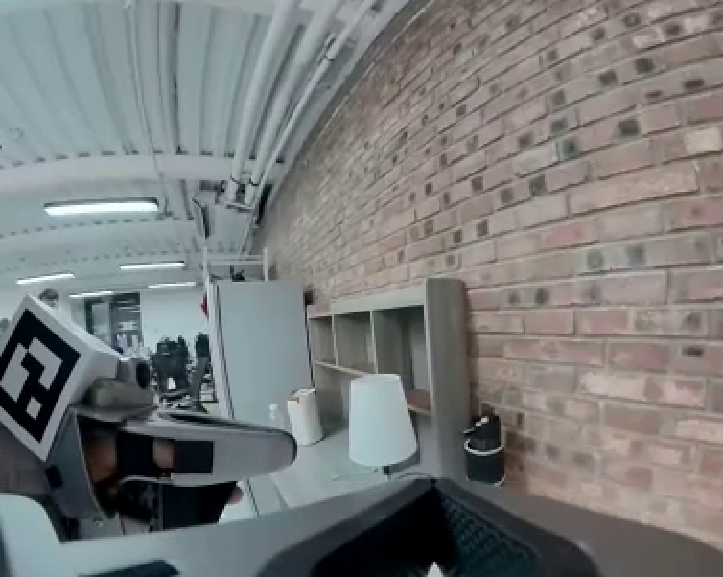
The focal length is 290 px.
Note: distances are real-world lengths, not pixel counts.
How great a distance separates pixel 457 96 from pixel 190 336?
17.367ft

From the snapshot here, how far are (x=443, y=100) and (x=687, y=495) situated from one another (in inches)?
43.75

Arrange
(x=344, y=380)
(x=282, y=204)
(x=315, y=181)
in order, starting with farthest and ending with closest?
1. (x=282, y=204)
2. (x=315, y=181)
3. (x=344, y=380)

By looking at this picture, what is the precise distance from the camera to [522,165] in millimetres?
564

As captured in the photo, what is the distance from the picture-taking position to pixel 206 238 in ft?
13.363

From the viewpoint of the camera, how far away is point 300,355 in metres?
1.715

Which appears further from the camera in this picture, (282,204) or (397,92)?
(282,204)

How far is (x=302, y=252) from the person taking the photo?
2047mm

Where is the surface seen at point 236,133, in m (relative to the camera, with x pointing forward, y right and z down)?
(2.450, -1.095, -1.336)

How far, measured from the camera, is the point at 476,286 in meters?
0.681

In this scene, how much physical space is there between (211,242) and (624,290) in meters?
4.843

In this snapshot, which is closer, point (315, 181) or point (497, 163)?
point (497, 163)

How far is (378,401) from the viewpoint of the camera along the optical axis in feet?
1.893

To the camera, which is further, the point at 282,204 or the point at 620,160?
the point at 282,204

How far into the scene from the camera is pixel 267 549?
4.8 cm

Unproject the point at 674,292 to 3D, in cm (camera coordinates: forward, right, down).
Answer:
(29.4, 47.3, -1.8)

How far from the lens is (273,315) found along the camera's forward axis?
168.6cm

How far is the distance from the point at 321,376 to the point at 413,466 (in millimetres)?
688

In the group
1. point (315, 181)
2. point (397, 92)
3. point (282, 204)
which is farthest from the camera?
point (282, 204)

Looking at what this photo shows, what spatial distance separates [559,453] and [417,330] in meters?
0.524

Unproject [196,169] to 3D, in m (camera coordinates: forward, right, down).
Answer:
(2.720, -1.589, -1.151)

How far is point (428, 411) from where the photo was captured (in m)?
0.648

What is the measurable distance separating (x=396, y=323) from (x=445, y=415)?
0.342 metres
